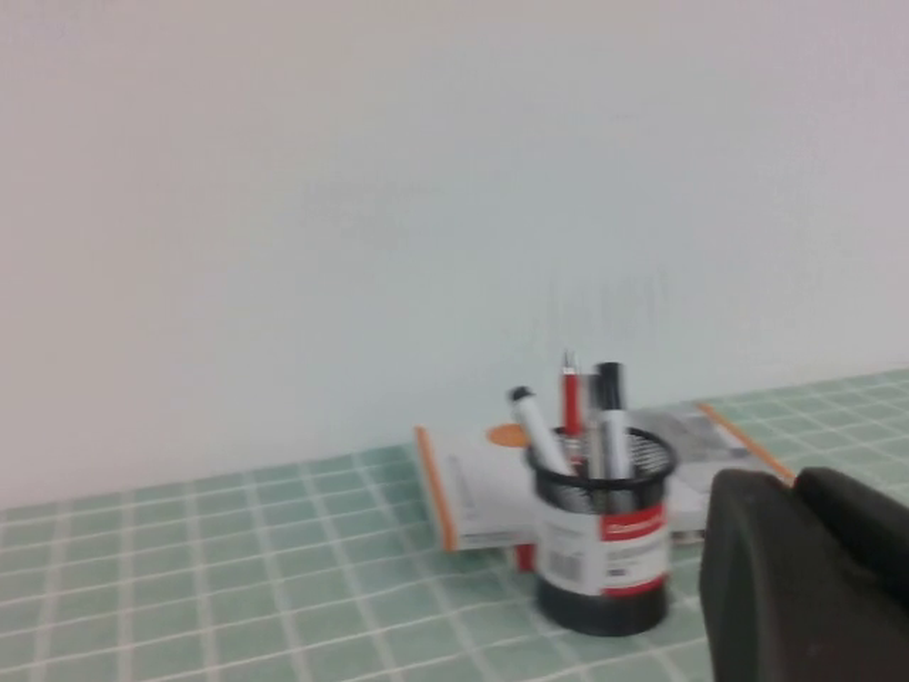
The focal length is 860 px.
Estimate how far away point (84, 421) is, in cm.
69.9
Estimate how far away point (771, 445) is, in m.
0.768
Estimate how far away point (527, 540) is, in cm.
58.4
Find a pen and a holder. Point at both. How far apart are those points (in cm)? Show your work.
Pen: pixel (540, 431), depth ≈ 52.2 cm
Holder: pixel (604, 547), depth ≈ 49.6 cm
Gap across the image ≈ 7.3 cm
Depth gap = 52.2 − 49.6 = 2.6 cm
Straight-line distance = √(gap across the image² + depth gap²) = √(7.3² + 2.6²) = 7.7 cm
